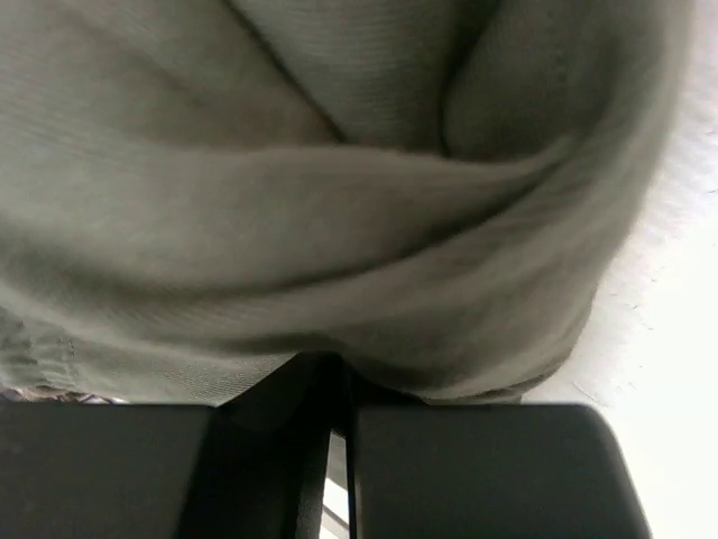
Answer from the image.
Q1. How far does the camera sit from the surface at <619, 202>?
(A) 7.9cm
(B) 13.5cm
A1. A

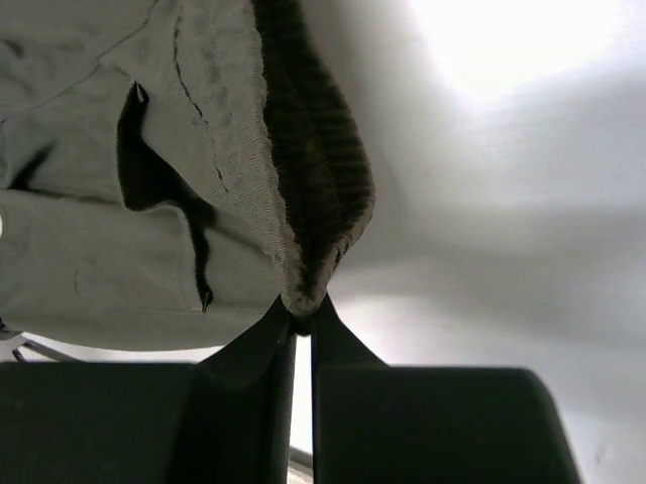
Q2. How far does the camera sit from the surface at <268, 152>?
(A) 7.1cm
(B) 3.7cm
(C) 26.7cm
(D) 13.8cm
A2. D

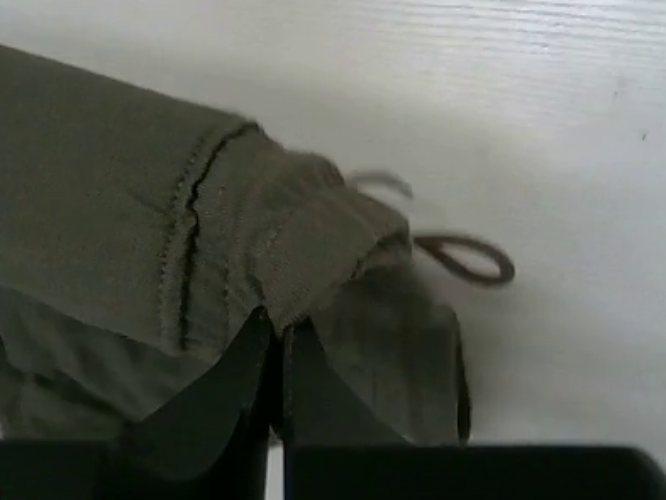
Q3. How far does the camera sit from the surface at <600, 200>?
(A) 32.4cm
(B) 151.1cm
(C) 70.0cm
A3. A

